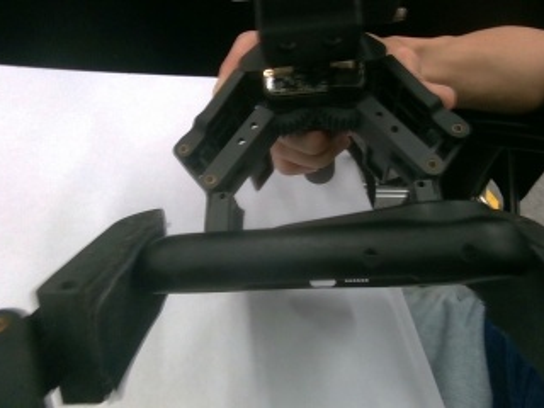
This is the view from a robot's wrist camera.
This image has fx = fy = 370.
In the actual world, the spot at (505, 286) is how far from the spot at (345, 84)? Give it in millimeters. Approximately 119 mm
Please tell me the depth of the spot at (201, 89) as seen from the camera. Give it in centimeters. Approximately 43 cm
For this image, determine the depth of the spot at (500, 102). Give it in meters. Approximately 0.34 m
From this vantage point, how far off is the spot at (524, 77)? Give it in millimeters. Approximately 326 mm
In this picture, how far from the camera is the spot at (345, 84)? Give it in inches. Approximately 7 in
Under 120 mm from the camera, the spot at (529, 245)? Yep
